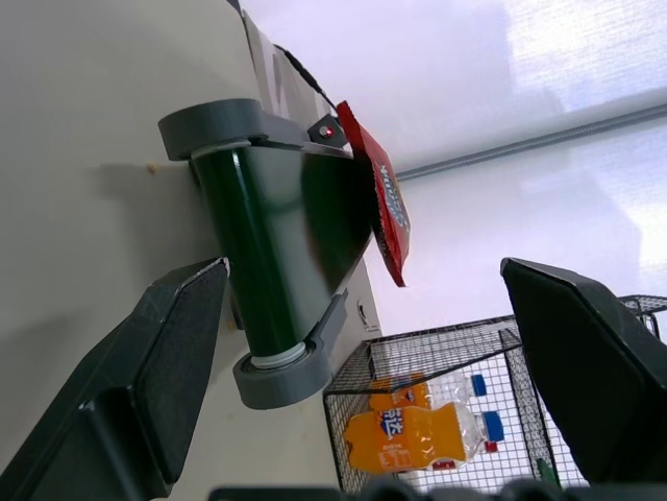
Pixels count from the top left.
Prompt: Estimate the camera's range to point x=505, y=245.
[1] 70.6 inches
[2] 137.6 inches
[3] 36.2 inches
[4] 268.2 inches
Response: [3]

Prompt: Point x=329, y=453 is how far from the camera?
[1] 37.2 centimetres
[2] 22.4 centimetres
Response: [1]

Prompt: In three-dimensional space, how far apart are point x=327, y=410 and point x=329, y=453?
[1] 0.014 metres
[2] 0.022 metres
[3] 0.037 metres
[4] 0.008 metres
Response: [3]

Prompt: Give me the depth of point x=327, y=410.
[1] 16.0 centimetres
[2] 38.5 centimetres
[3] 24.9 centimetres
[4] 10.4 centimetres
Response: [2]

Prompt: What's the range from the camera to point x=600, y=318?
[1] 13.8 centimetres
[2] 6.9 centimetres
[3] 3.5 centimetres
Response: [2]

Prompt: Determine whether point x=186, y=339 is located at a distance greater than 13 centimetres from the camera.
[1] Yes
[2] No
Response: [2]

